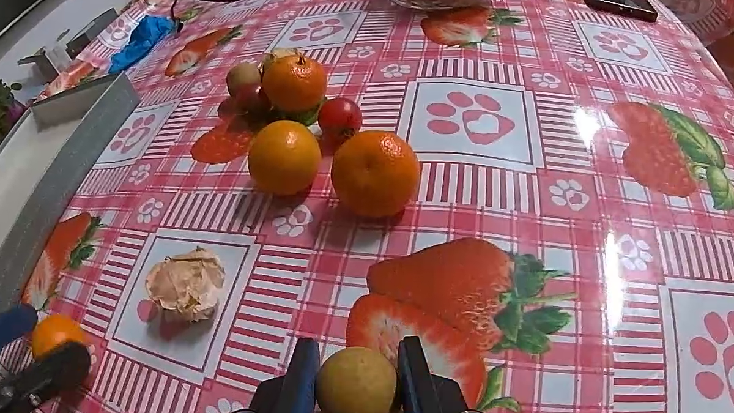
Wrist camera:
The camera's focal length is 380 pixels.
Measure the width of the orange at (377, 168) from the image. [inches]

1.4 inches

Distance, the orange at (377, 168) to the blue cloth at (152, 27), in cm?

41.2 centimeters

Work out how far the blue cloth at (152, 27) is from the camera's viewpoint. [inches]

13.8 inches

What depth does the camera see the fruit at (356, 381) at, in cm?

9.8 centimeters

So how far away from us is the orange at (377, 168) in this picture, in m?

0.141 meters

